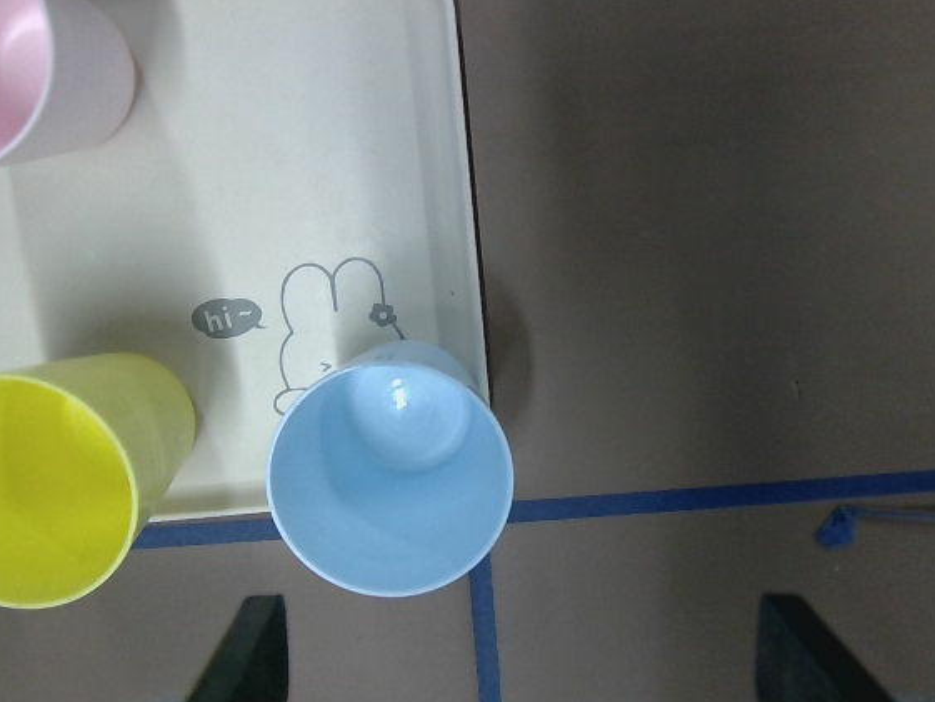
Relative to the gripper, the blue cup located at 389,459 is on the left.
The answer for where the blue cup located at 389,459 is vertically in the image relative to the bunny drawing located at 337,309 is down.
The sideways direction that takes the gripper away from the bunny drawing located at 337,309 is right.
